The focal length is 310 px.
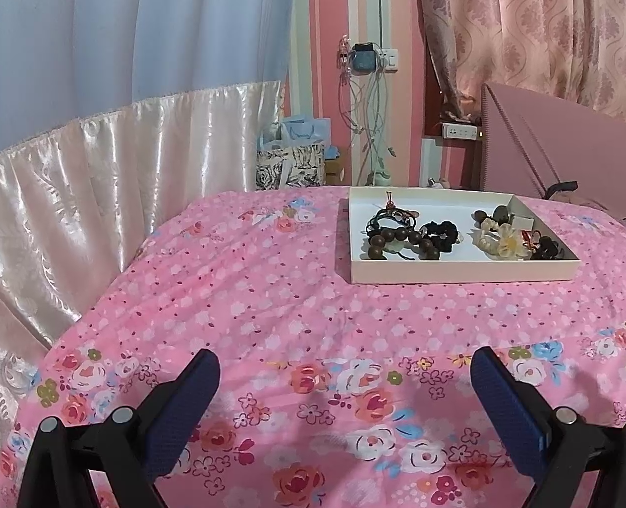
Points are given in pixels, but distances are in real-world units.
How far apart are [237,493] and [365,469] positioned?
0.094 metres

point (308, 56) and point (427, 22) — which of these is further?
point (308, 56)

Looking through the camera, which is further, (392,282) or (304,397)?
(392,282)

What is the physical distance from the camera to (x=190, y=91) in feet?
1.723

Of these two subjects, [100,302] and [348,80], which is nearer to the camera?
[100,302]

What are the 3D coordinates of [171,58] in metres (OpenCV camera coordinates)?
(-0.273, -0.363, 0.442)

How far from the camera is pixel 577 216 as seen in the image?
1.590 feet

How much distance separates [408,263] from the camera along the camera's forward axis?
0.337m

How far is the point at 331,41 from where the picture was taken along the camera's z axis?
99.4 centimetres

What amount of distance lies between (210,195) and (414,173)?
2.867 ft

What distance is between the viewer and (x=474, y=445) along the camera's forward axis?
6.80 inches

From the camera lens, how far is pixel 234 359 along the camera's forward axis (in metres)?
0.274

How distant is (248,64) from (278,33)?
541 mm

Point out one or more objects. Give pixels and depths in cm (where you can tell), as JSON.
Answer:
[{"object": "brown wooden bead bracelet", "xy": [396, 243]}, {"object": "shallow white tray", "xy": [463, 275], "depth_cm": 34.0}, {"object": "shiny cream curtain", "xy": [46, 208]}]

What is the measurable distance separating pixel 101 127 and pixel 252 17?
473 millimetres

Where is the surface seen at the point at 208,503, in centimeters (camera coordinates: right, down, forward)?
(-8.0, 17.4, 15.4)

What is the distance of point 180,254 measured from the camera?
0.430 metres

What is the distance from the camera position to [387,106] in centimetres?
110.0
